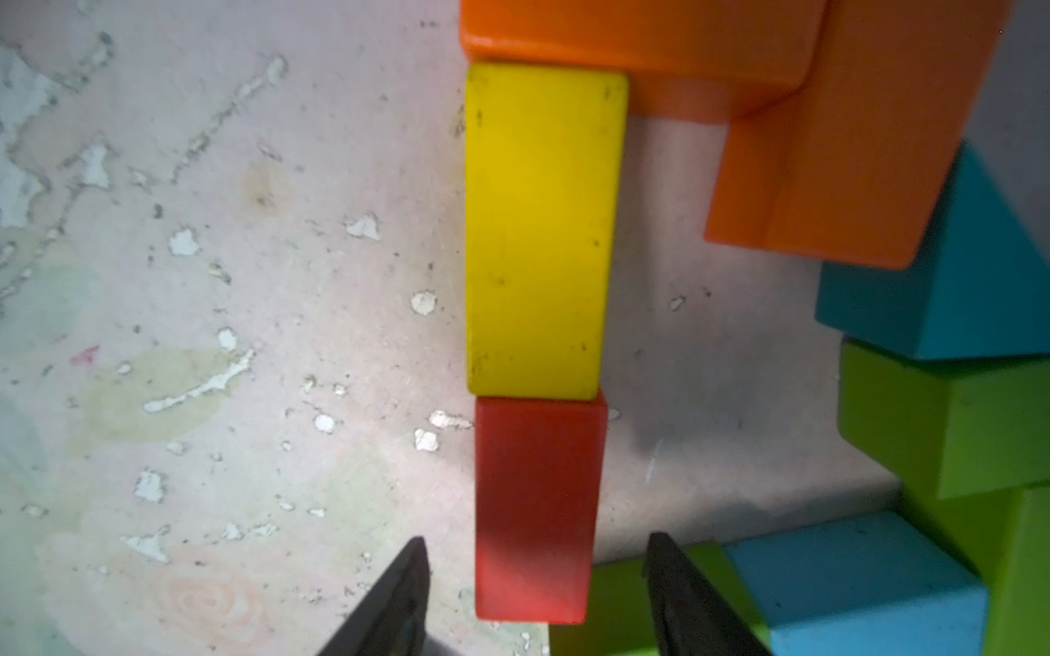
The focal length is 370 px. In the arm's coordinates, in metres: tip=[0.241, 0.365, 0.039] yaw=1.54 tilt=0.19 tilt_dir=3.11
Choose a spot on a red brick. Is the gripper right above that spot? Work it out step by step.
Red brick: pixel (536, 511)
Where the gripper would land: (529, 545)
Error right in the image ≈ 0.002 m
Error up in the image ≈ 0.013 m
Image right, in the arm's axes = (cos(yaw), sin(yaw)) = (cos(1.54), sin(1.54)) = (0.031, 1.000)
Image up, in the arm's axes = (-sin(yaw), cos(yaw)) = (-1.000, 0.031)
Move = error right × image right + error up × image up = 0.002 × (0.031, 1.000) + 0.013 × (-1.000, 0.031) = (-0.013, 0.002) m
Goal = tip + move = (0.241, 0.365) + (-0.013, 0.002) = (0.228, 0.367) m
Distance to move = √((-0.013)² + 0.002²) = 0.013 m
Lined up (within 0.02 m)? 0.013 < 0.02, so yes
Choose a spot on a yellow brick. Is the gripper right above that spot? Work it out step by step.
Yellow brick: pixel (541, 226)
Where the gripper would land: (529, 545)
Error right in the image ≈ 0.002 m
Error up in the image ≈ 0.074 m
Image right, in the arm's axes = (cos(yaw), sin(yaw)) = (cos(1.54), sin(1.54)) = (0.031, 1.000)
Image up, in the arm's axes = (-sin(yaw), cos(yaw)) = (-1.000, 0.031)
Move = error right × image right + error up × image up = 0.002 × (0.031, 1.000) + 0.074 × (-1.000, 0.031) = (-0.074, 0.004) m
Goal = tip + move = (0.241, 0.365) + (-0.074, 0.004) = (0.167, 0.369) m
Distance to move = √((-0.074)² + 0.004²) = 0.074 m
Lined up (within 0.02 m)? 0.074 ≥ 0.02, so no
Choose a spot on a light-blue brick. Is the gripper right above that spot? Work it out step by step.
Light-blue brick: pixel (852, 580)
Where the gripper would land: (529, 545)
Error right in the image ≈ 0.095 m
Error up in the image ≈ -0.017 m
Image right, in the arm's axes = (cos(yaw), sin(yaw)) = (cos(1.54), sin(1.54)) = (0.031, 1.000)
Image up, in the arm's axes = (-sin(yaw), cos(yaw)) = (-1.000, 0.031)
Move = error right × image right + error up × image up = 0.095 × (0.031, 1.000) + (-0.017) × (-1.000, 0.031) = (0.020, 0.094) m
Goal = tip + move = (0.241, 0.365) + (0.020, 0.094) = (0.261, 0.459) m
Distance to move = √(0.020² + 0.094²) = 0.096 m
Lined up (within 0.02 m)? 0.096 ≥ 0.02, so no
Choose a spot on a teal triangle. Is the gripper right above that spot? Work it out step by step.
Teal triangle: pixel (938, 283)
Where the gripper would land: (529, 545)
Error right in the image ≈ 0.080 m
Error up in the image ≈ 0.064 m
Image right, in the arm's axes = (cos(yaw), sin(yaw)) = (cos(1.54), sin(1.54)) = (0.031, 1.000)
Image up, in the arm's axes = (-sin(yaw), cos(yaw)) = (-1.000, 0.031)
Move = error right × image right + error up × image up = 0.080 × (0.031, 1.000) + 0.064 × (-1.000, 0.031) = (-0.062, 0.082) m
Goal = tip + move = (0.241, 0.365) + (-0.062, 0.082) = (0.179, 0.447) m
Distance to move = √((-0.062)² + 0.082²) = 0.103 m
Lined up (within 0.02 m)? 0.103 ≥ 0.02, so no
